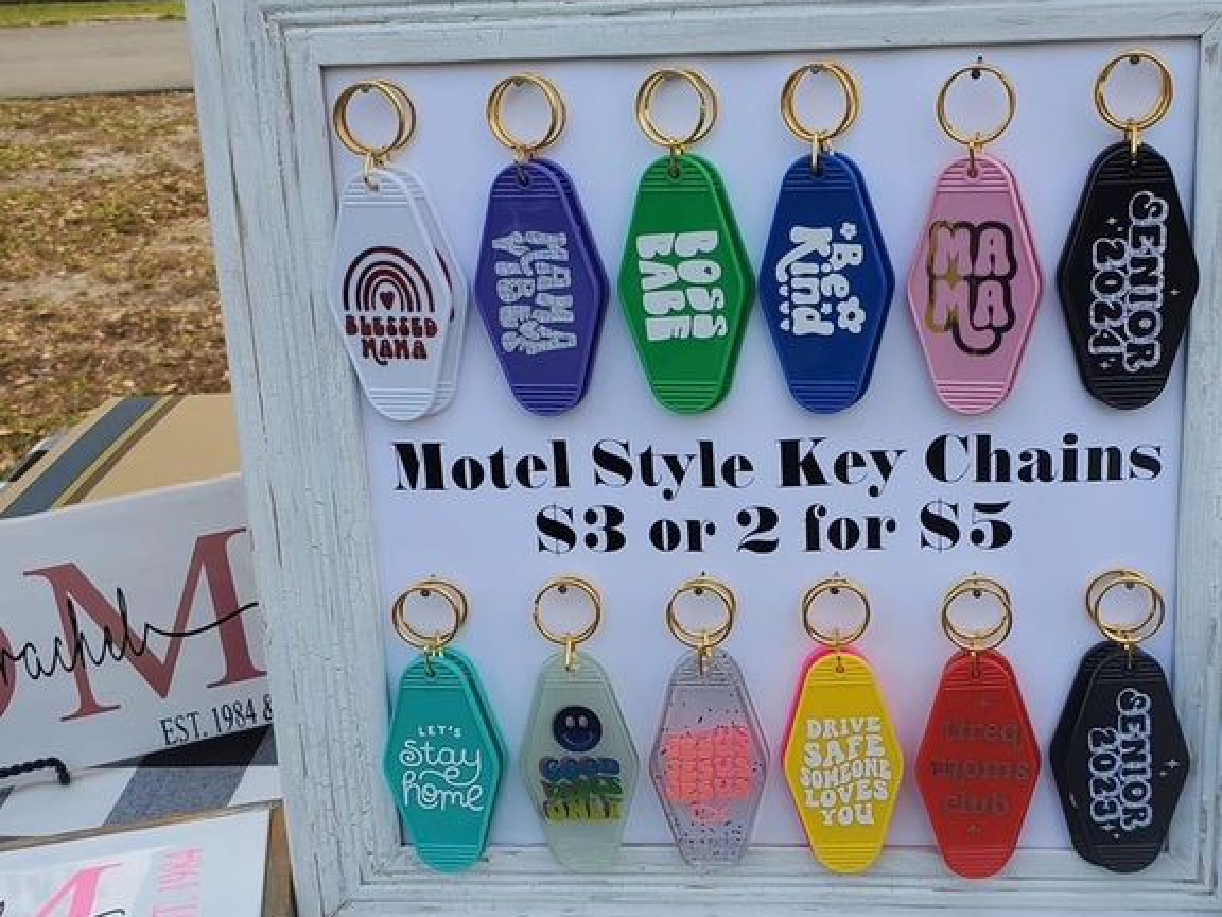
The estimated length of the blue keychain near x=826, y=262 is 12.2cm.
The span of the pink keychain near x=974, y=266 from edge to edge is 4.5cm.
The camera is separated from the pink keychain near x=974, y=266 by 75.5cm.
